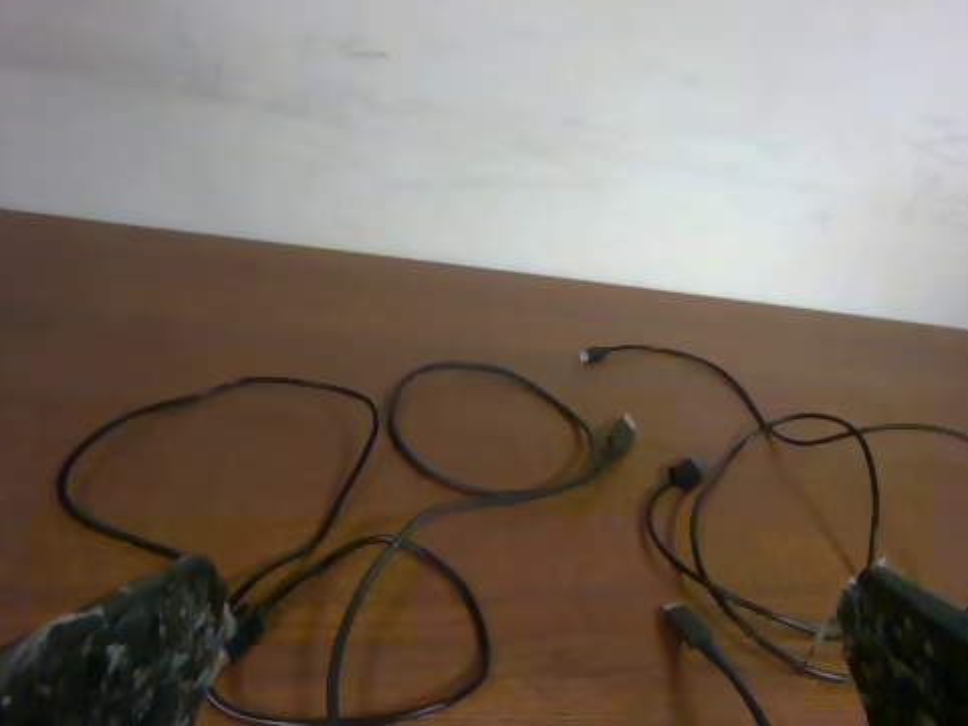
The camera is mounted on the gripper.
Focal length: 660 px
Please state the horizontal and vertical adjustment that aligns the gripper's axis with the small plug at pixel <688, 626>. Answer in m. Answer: 0.066 metres right / 0.172 metres down
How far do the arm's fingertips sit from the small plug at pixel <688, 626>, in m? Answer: ~0.237 metres
